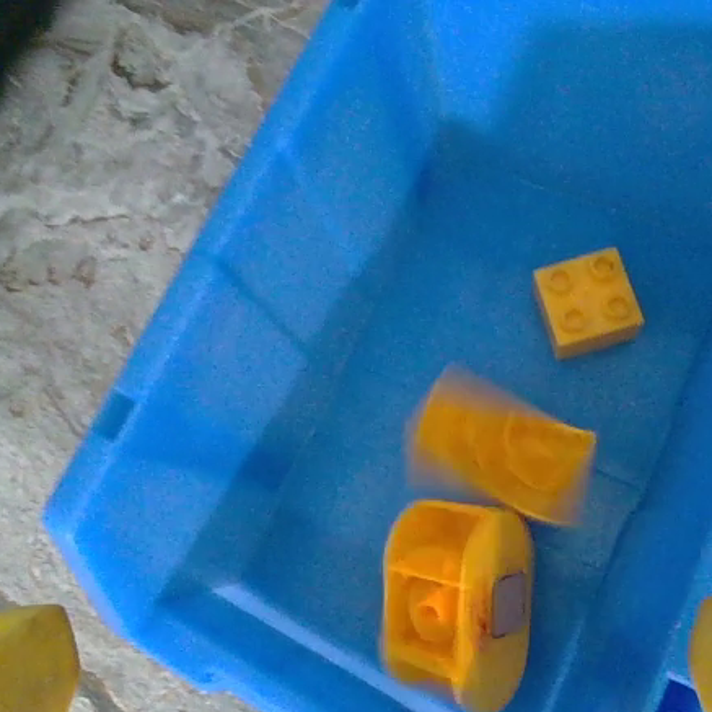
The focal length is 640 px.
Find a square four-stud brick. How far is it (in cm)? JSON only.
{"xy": [588, 302], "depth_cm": 23.5}
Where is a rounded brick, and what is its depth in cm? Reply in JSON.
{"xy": [458, 606], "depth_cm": 18.1}
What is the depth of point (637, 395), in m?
0.240
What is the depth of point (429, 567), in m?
0.185
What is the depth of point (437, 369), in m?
0.259
